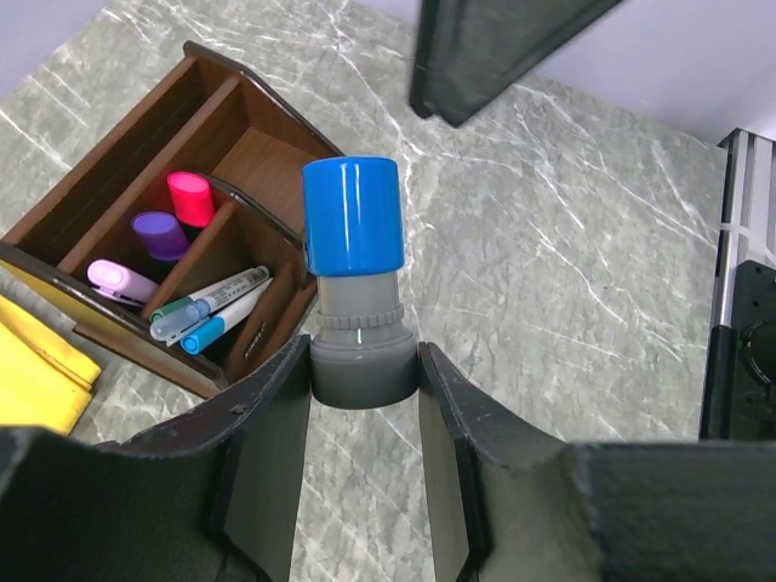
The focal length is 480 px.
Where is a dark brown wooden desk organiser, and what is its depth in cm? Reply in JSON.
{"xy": [211, 120], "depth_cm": 30.9}
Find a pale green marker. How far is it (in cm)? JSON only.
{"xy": [209, 290], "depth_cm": 31.0}
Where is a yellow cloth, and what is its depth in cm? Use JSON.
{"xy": [46, 376], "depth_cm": 31.8}
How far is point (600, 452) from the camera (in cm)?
3.3
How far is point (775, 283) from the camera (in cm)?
46.1
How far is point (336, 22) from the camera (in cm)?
55.0
